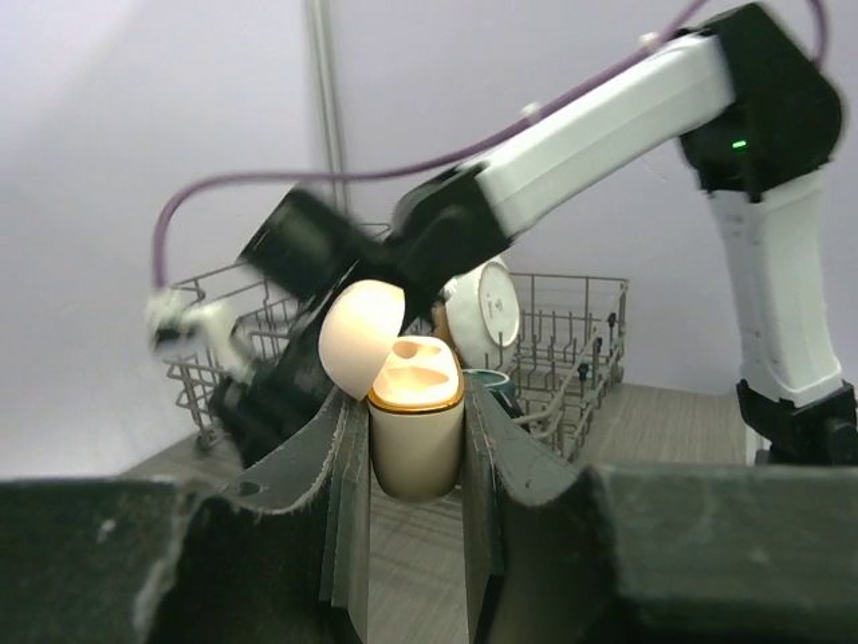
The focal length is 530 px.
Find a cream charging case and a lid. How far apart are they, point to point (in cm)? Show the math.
Cream charging case: at (409, 376), depth: about 11.8 cm
Lid: at (362, 325), depth: about 10.9 cm
Difference in the image plane: about 1.5 cm
Depth difference = 11.8 - 10.9 = 0.9 cm
Straight-line distance = sqrt(difference in the image plane^2 + depth difference^2) = sqrt(1.5^2 + 0.9^2) = 1.7 cm
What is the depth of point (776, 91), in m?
0.334
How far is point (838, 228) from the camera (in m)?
0.657
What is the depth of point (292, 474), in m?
0.080
